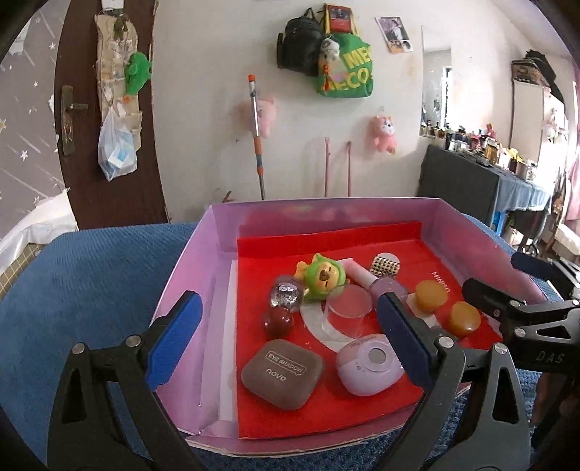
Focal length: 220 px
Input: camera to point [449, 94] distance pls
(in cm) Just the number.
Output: 110.9
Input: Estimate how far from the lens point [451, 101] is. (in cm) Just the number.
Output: 113.9
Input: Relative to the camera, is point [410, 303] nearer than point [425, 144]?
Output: yes
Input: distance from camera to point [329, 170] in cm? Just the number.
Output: 133.8
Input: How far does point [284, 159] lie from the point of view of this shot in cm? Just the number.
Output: 128.4
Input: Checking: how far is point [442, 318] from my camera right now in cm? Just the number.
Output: 17.5
